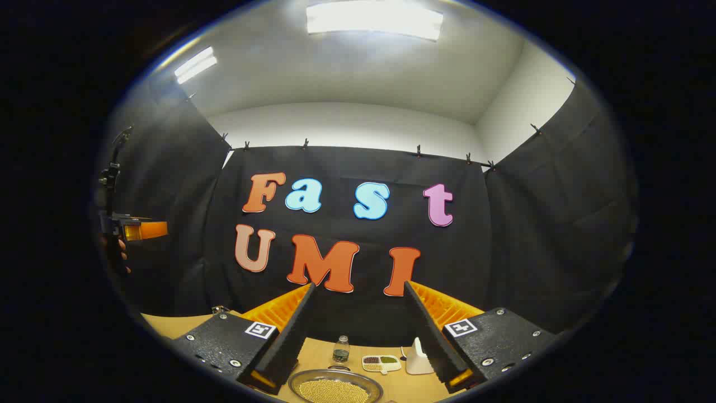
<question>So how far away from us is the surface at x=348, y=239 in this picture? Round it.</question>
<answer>88 centimetres.</answer>
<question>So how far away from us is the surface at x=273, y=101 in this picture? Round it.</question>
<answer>209 centimetres.</answer>
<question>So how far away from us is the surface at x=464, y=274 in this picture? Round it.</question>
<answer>77 centimetres.</answer>
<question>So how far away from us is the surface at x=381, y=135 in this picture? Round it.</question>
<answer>202 centimetres.</answer>
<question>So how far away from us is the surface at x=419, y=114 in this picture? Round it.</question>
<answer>219 centimetres.</answer>
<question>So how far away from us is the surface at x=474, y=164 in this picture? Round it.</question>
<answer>104 centimetres.</answer>
